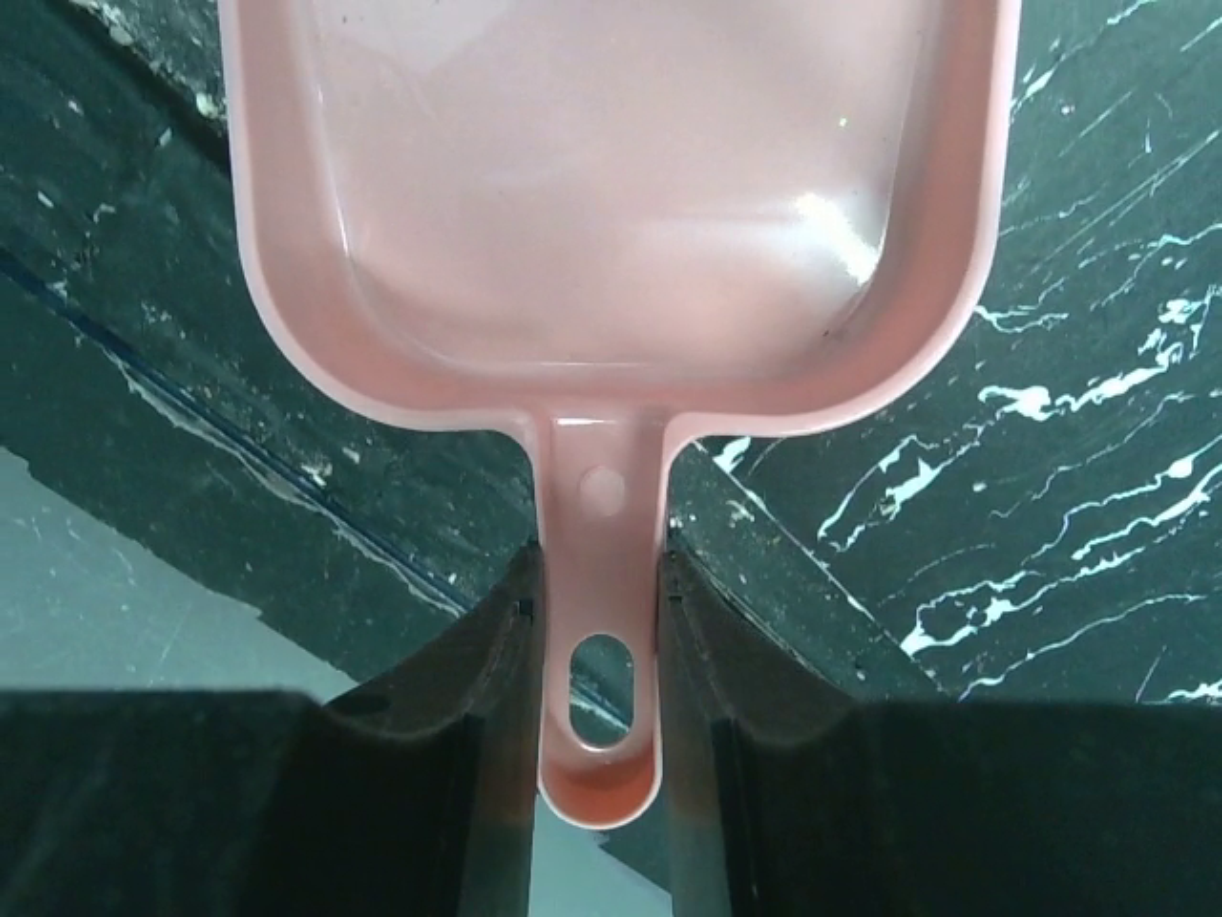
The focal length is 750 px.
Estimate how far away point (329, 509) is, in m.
0.233
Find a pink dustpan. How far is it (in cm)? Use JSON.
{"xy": [608, 230], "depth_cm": 15.6}
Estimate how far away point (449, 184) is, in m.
0.156
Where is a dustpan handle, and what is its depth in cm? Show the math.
Location: (600, 467)
Endpoints: (599, 419), (611, 826)
Size in the image = sqrt((611 - 599)^2 + (826 - 419)^2) = 407 px
Actual size ≈ 7.8 cm
Depth = focal length * actual size / size in the image = 750 * 7.8 / 407 = 14.4 cm
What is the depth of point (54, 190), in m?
0.183
